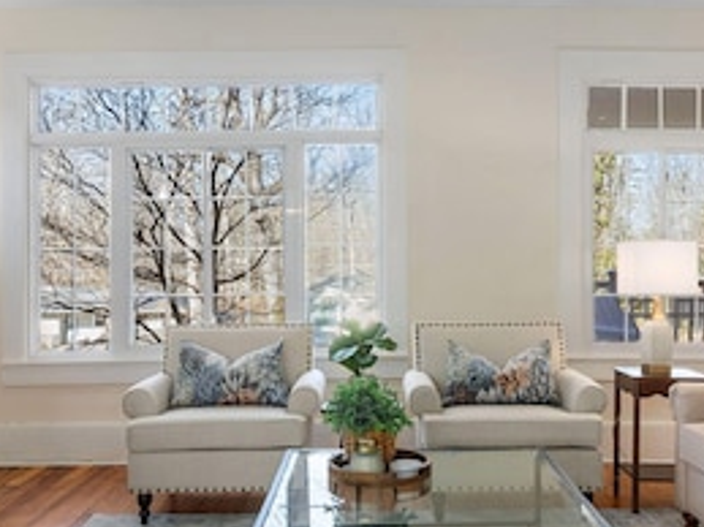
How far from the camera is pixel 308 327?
4.65 m

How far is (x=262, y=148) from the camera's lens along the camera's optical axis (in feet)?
16.6

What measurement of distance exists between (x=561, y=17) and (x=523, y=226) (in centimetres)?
119

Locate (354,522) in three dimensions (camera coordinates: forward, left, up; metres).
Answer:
(2.44, -0.01, -0.72)

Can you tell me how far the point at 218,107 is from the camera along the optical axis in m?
5.11

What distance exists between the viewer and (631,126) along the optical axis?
5.03m

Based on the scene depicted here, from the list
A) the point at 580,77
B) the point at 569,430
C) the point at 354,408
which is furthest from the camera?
the point at 580,77

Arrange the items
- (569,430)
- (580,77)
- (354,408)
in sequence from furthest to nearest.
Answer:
(580,77)
(569,430)
(354,408)

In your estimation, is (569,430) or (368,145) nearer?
(569,430)

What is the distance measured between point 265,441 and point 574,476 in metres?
1.39

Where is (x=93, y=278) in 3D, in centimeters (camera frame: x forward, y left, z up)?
(515, 148, -9)

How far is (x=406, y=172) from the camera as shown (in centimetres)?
499

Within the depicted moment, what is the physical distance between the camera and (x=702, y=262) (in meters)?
5.07

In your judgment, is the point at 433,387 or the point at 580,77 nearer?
the point at 433,387

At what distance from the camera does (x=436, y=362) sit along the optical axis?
4.55m

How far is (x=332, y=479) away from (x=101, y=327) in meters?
2.76

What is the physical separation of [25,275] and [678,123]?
12.5 feet

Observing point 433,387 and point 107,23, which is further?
point 107,23

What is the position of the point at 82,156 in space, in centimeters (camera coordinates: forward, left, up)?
(514, 154, 61)

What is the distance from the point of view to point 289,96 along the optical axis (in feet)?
16.7

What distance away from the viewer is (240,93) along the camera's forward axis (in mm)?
5101

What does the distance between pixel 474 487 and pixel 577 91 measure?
291 centimetres

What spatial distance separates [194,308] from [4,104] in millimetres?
1553
